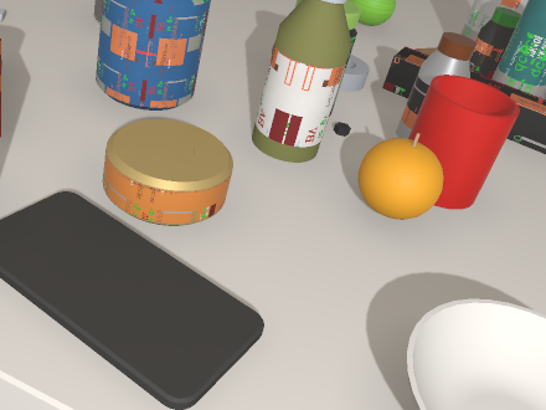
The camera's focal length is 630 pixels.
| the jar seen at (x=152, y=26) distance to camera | 0.470 meters. |
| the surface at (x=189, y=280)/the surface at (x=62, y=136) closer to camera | The surface at (x=189, y=280). |
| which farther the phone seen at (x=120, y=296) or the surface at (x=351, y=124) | The surface at (x=351, y=124). |
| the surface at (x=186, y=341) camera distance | 0.320 meters. |
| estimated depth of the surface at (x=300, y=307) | 0.372 meters. |
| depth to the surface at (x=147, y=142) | 0.412 meters. |
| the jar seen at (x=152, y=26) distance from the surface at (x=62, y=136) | 0.107 meters. |
